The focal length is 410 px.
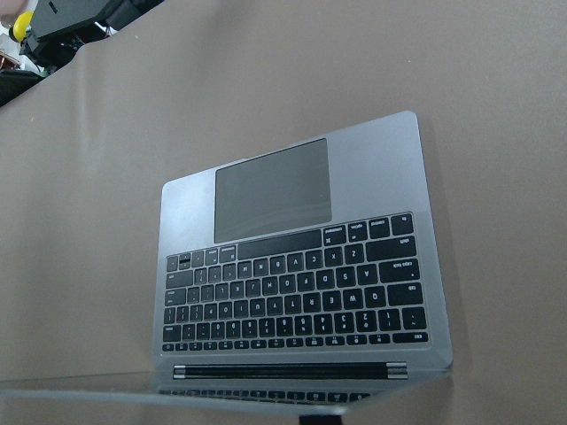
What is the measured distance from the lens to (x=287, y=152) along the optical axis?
1.363 ft

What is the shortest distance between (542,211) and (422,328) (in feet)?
0.398

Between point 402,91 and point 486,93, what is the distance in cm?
7.1

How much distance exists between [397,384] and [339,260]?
106 millimetres

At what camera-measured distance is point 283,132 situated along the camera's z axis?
0.435m

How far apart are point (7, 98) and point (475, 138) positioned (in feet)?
2.827

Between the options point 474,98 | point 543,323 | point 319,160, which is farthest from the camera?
point 319,160

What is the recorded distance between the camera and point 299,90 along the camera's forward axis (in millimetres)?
438

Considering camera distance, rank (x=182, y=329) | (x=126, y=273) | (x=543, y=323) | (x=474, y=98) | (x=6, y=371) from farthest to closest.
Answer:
1. (x=6, y=371)
2. (x=126, y=273)
3. (x=182, y=329)
4. (x=474, y=98)
5. (x=543, y=323)

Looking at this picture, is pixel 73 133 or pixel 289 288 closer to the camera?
pixel 289 288

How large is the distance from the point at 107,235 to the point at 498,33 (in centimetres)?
49.4

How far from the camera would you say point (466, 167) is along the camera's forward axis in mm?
329

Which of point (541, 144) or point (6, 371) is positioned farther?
point (6, 371)

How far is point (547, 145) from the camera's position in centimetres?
30.4

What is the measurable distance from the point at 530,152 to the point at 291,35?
0.281 meters

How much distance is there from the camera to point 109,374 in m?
0.477

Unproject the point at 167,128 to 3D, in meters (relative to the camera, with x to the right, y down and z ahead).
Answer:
(-0.152, -0.107, 0.534)

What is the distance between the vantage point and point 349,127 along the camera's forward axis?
1.266 ft

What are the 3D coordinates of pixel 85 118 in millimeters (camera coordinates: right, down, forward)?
(-314, -147, 645)

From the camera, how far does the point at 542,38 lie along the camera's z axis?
1.064 ft

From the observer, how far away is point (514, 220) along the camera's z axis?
302 mm

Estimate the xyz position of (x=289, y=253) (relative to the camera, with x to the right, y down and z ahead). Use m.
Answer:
(0.004, 0.040, 0.383)
